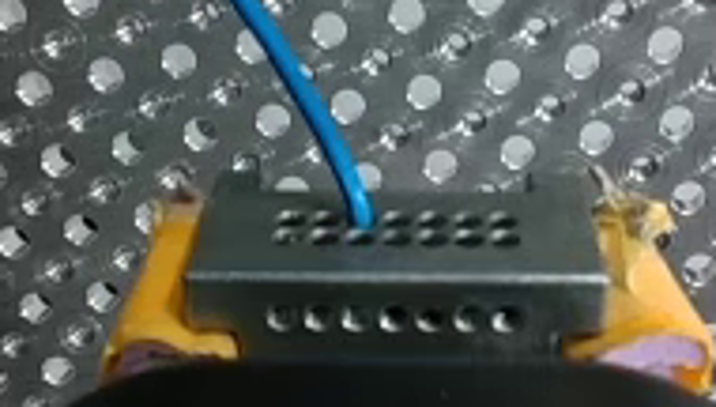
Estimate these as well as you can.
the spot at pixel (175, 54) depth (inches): 12.1
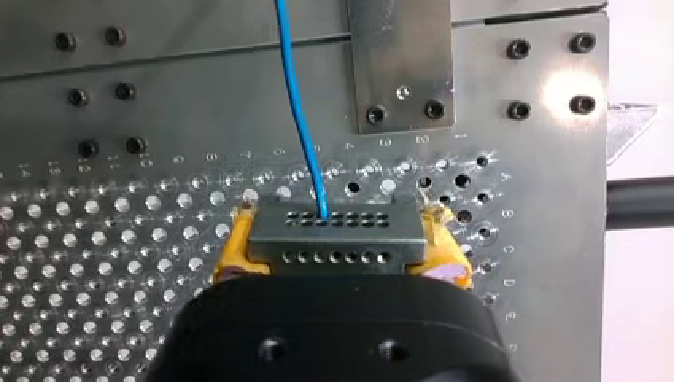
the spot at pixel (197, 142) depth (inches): 11.0
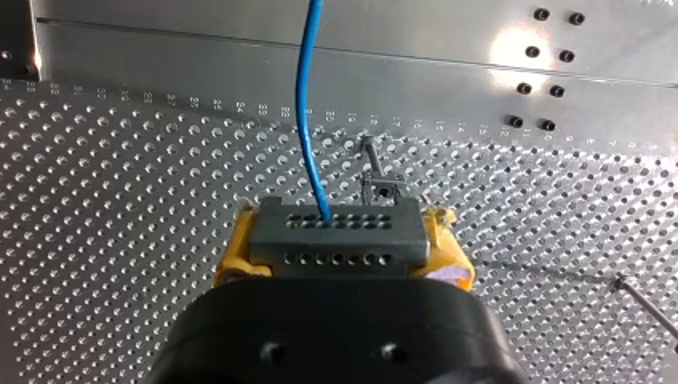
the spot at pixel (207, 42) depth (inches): 16.8
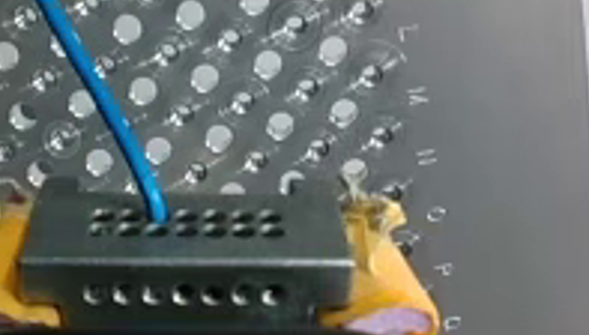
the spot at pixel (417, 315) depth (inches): 4.7
